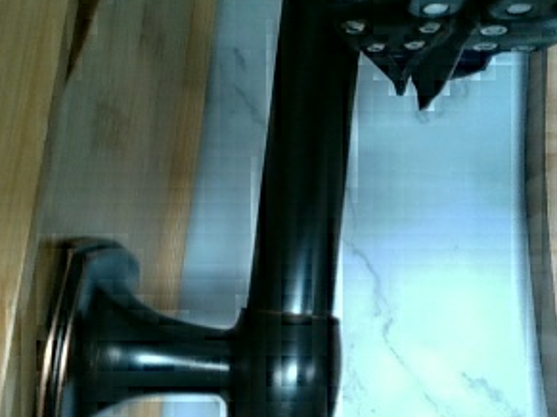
The real-world distance between point (462,155) and point (414,266) is approximately 4.7 centimeters.
The photo places point (194,310) at a depth of 22.6 centimeters.
Seen from the camera, point (242,211) lies at a depth of 22.9 centimeters.
The distance between the lens and point (462,155) is 22.8 centimeters.
Taking depth into account, point (213,249) and point (489,197) are 10.8 centimeters apart.
The distance from the camera to point (213,249) is 22.8 centimeters.
From where the picture was taken, point (489,197) is about 22.5 centimeters away.
